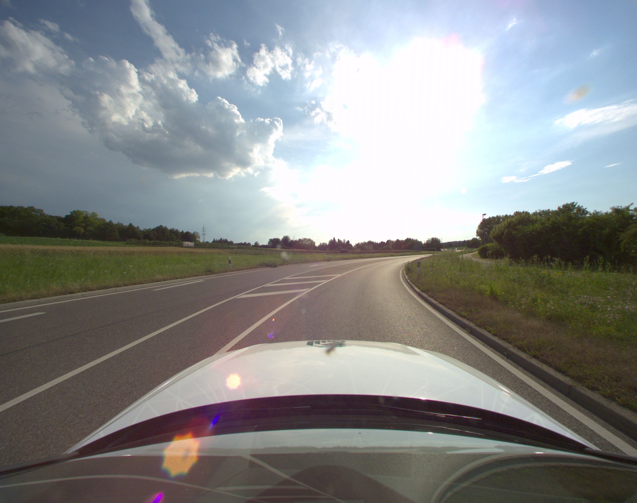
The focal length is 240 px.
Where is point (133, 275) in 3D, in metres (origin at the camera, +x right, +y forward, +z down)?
(-9.04, 11.36, 1.20)

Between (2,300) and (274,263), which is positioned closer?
(2,300)

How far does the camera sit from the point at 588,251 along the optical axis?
13.6m

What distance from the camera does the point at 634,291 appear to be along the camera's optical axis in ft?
15.9

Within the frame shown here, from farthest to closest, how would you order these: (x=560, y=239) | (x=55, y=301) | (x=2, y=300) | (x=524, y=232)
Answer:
(x=524, y=232), (x=560, y=239), (x=55, y=301), (x=2, y=300)

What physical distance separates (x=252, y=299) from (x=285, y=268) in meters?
13.7

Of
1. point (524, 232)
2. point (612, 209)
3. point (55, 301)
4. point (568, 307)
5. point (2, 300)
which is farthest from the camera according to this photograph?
point (524, 232)

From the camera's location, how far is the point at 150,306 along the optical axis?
6.48 meters

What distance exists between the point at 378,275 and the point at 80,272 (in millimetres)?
15163

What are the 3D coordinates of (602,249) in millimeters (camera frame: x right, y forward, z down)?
(15132, 12895, -53)

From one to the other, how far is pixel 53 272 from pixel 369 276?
1459 cm

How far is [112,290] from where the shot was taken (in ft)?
28.0

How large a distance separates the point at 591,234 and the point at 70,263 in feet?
88.6

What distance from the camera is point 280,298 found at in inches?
303

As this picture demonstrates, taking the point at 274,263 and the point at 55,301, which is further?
the point at 274,263

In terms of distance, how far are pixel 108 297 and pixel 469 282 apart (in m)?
12.0

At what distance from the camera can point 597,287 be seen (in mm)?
6062

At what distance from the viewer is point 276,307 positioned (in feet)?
21.1

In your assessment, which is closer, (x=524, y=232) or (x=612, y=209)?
(x=612, y=209)

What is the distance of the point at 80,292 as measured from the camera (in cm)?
782

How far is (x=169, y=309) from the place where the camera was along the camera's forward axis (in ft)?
20.5

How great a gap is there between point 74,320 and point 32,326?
59cm

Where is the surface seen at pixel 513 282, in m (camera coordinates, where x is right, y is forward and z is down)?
(5.60, 7.03, 0.93)
